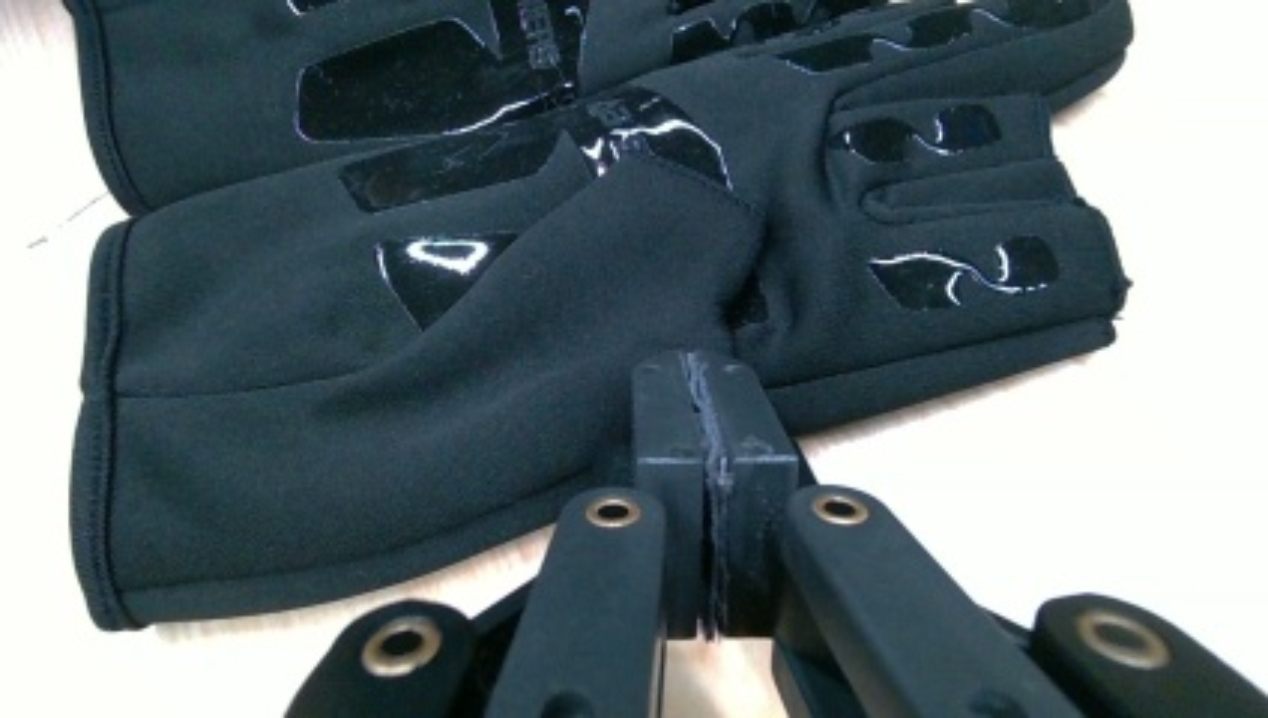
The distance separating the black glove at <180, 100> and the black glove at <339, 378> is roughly 4.4 in.
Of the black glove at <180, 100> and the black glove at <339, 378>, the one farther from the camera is the black glove at <180, 100>.
